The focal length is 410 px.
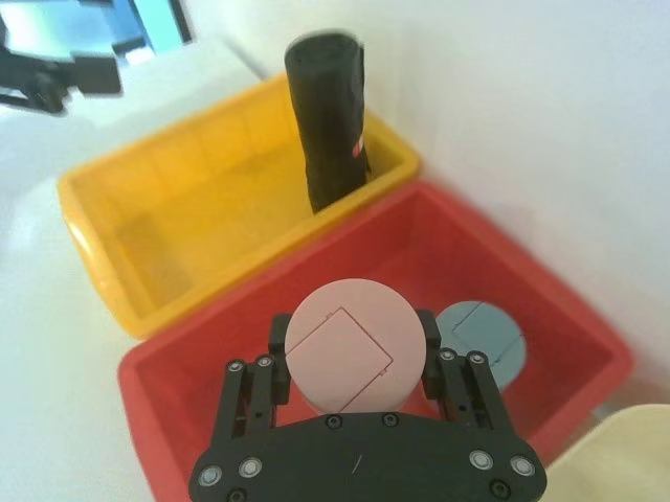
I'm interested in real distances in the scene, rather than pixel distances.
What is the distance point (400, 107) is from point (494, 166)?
0.093 metres

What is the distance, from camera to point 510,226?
10.75 inches

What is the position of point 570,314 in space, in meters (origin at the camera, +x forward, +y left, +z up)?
(0.236, -0.135, -0.037)

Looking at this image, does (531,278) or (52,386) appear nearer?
(531,278)

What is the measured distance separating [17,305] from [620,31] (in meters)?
0.450

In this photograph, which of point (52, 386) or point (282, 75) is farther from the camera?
point (282, 75)

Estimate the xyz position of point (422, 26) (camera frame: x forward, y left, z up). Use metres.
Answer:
(0.257, -0.054, 0.141)

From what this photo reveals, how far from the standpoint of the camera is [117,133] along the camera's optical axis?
0.464m

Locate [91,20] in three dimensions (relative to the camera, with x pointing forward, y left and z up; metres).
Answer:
(1.878, 1.133, 1.065)

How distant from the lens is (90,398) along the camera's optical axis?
29.6 cm

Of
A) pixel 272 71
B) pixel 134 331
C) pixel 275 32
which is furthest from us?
pixel 272 71

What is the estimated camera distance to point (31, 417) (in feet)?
0.953

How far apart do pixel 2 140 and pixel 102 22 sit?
1.810 meters

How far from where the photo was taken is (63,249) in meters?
0.376

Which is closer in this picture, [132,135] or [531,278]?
[531,278]

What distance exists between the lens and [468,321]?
0.221m

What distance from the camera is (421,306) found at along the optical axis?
1.032 feet

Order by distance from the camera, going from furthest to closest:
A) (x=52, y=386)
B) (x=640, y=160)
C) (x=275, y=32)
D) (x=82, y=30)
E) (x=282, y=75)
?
(x=82, y=30) → (x=275, y=32) → (x=282, y=75) → (x=52, y=386) → (x=640, y=160)

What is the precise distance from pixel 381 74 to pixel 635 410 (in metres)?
0.268

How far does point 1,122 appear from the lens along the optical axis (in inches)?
19.40

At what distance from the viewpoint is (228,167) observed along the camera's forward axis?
41.2cm

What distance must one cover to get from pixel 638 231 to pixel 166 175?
1.168 ft

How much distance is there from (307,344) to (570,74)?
0.175m
